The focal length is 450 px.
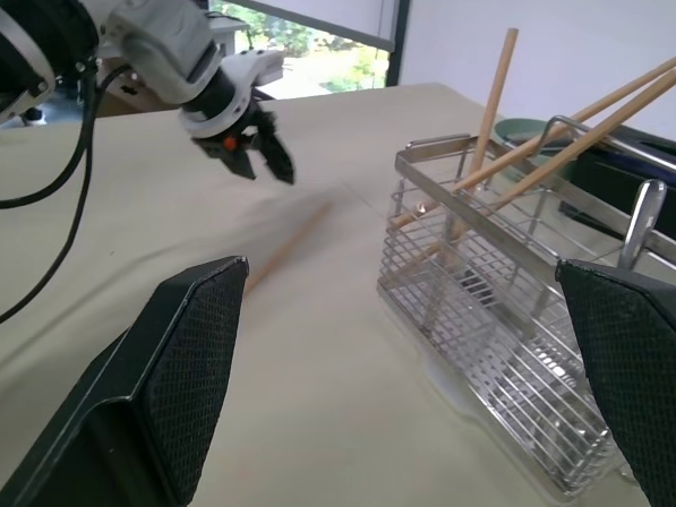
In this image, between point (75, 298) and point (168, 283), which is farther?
point (75, 298)

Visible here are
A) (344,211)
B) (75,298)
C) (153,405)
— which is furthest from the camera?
(344,211)

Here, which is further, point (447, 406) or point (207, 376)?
point (447, 406)

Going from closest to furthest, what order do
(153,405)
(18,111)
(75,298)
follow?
1. (153,405)
2. (18,111)
3. (75,298)

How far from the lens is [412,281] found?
1.198 feet

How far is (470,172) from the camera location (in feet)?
0.970

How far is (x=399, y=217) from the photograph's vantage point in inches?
12.59

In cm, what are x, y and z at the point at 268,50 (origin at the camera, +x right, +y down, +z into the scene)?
(-6.4, -18.9, 41.3)

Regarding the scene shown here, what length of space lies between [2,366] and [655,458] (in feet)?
1.217

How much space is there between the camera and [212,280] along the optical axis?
0.083m

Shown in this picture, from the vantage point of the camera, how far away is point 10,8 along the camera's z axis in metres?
0.235

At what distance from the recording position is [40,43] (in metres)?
0.247

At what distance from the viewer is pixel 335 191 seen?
0.545m

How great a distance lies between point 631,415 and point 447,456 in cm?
23.8

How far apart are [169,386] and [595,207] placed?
0.281 meters

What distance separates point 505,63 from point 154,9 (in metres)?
0.231

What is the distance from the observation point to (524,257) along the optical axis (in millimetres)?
235

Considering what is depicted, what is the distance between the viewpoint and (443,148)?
301mm

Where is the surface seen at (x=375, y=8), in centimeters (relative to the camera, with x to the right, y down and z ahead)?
(9.0, -59.2, 106.8)

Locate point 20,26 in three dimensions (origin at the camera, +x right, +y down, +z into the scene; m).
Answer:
(-0.173, -0.124, 0.239)

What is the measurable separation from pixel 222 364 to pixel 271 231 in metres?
0.385

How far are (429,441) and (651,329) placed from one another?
0.826 feet
